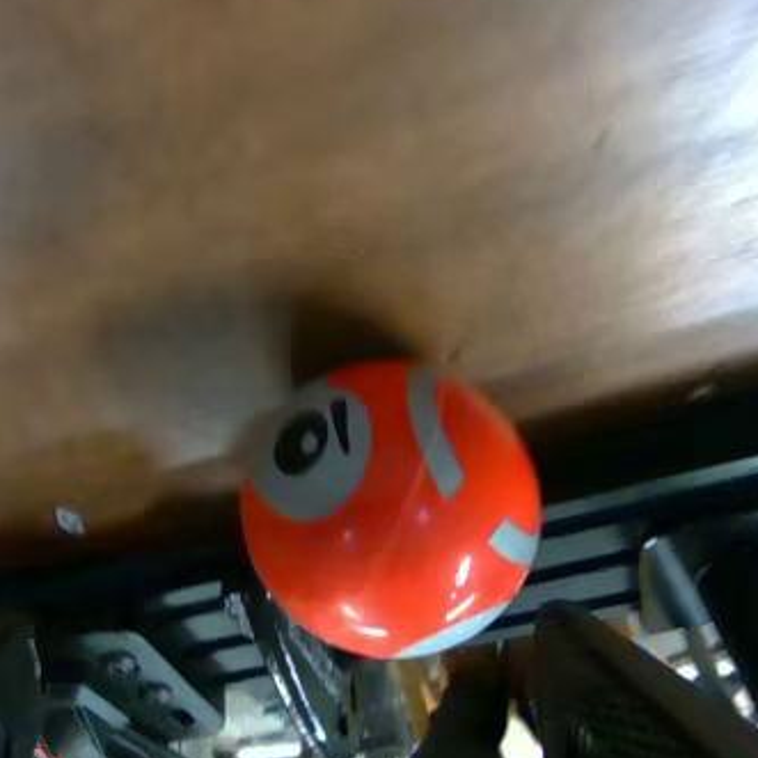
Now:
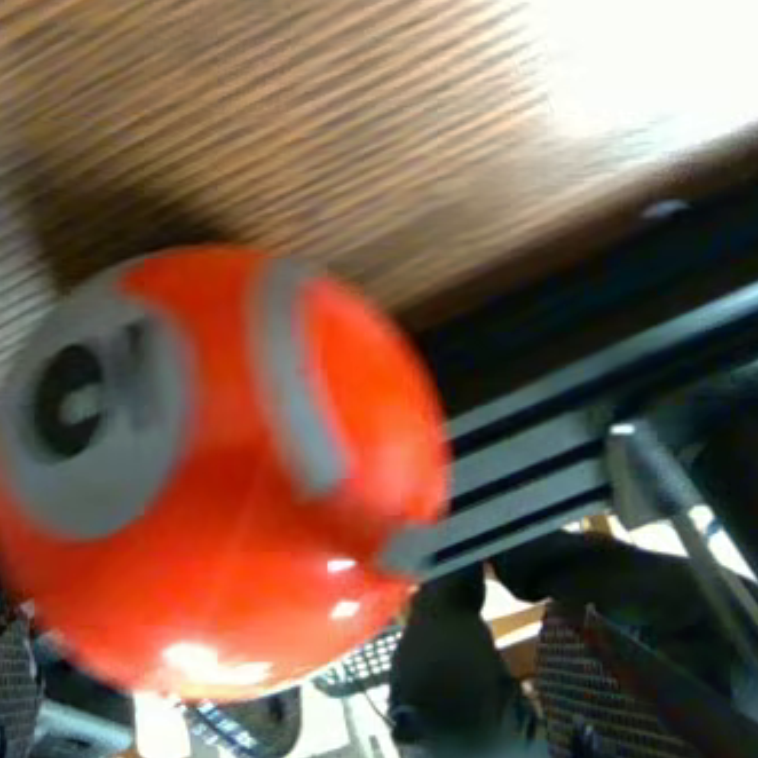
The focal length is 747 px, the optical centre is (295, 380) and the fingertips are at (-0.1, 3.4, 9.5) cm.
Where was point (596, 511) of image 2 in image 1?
[623, 613]
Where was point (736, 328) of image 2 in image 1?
[743, 486]
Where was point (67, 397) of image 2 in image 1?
[304, 437]
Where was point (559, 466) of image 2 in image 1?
[600, 566]
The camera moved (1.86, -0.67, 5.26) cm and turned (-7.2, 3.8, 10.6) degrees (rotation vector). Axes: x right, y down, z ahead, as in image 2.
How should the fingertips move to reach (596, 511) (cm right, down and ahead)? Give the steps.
In image 1: (623, 613)
Lens distortion: small
Without the rotation = (623, 613) rotated by (7.2, -3.8, -10.6) degrees = (585, 453)
Parallax in y = 453 - 511 = -58 px
Pixels from centre = 453 - 380 = 73 px
Depth = (focal length · move down - pixels from centre · move ahead) / parallax = (747 · (-0.67) - 73 · 5.26) / (-58) = (-500.49 - 383.98) / (-58) = -884.47 / (-58) = 15.2 cm
Right of the camera = (x - centre x) · depth / focal length = (596 - 295) · 15.2 / 747 = 6.1 cm
Down from the camera = (y - centre y) · depth / focal length = (511 - 380) · 15.2 / 747 = 2.7 cm
From the fingertips = (right, down, depth) - fingertips = (6.1, 2.7, 15.2) - (-0.1, 3.4, 9.5) = (6.2, -0.7, 5.7) cm
Between the fingers? no
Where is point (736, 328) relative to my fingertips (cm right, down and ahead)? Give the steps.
In image 1: (743, 486)
Lens distortion: small
Without the rotation = (743, 486) rotated by (7.2, -3.8, -10.6) degrees = (680, 314)
Parallax in x = 680 - 736 = -56 px
Pixels from centre = 680 - 295 = 385 px
Depth = (focal length · move right - pixels from centre · move ahead) / parallax = (747 · 1.86 - 385 · 5.26) / (-56) = (1389.42 - 2025.1) / (-56) = -635.68 / (-56) = 11.4 cm
Right of the camera = (x - centre x) · depth / focal length = (736 - 295) · 11.4 / 747 = 6.7 cm
Down from the camera = (y - centre y) · depth / focal length = (328 - 380) · 11.4 / 747 = -0.8 cm
From the fingertips = (right, down, depth) - fingertips = (6.7, -0.8, 11.4) - (-0.1, 3.4, 9.5) = (6.8, -4.2, 1.9) cm
Between the fingers? no
